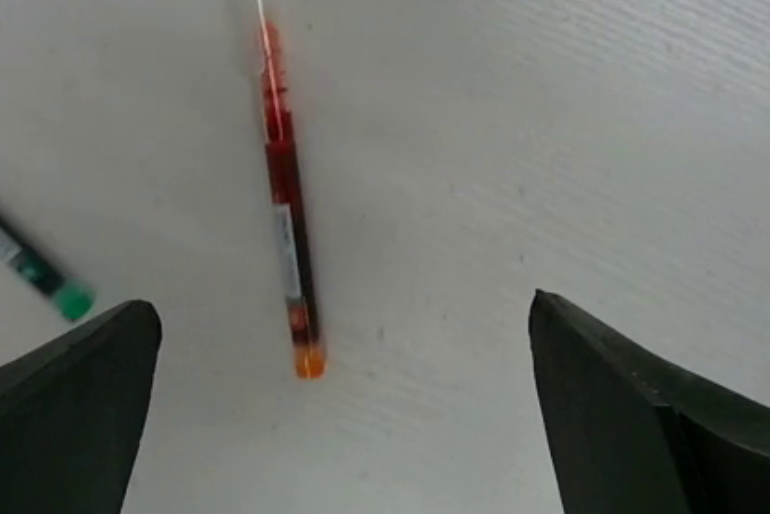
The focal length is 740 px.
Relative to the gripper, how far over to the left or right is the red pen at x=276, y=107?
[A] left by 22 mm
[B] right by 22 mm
[A]
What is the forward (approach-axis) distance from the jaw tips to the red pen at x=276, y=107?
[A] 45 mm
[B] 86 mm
[B]
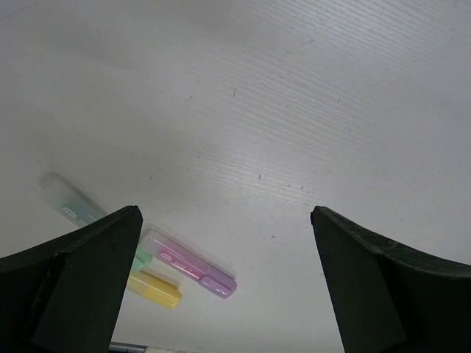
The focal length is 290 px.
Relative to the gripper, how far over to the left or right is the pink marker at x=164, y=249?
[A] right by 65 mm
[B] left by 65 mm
[B]
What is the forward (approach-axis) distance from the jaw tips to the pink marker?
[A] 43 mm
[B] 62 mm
[A]
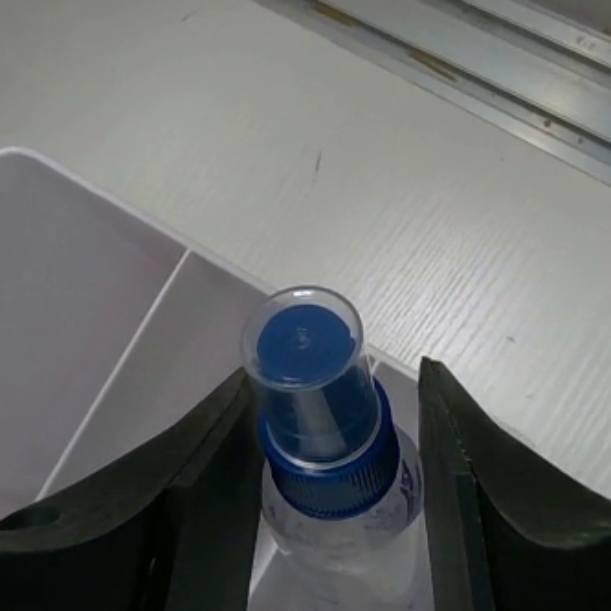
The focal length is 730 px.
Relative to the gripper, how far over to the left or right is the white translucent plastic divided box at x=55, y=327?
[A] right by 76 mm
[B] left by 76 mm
[B]
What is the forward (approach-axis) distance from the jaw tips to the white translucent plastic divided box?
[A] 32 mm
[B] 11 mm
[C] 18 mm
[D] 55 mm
[A]
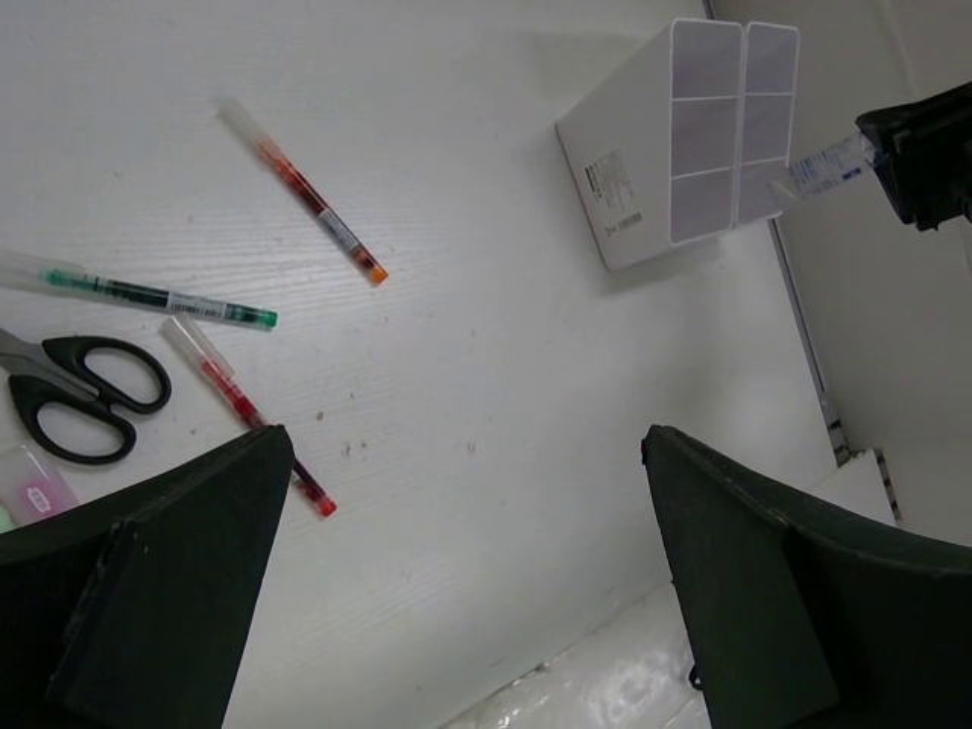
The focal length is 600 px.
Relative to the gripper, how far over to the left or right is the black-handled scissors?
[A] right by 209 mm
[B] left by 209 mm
[B]
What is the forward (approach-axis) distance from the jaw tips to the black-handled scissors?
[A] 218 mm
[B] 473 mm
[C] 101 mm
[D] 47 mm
[C]
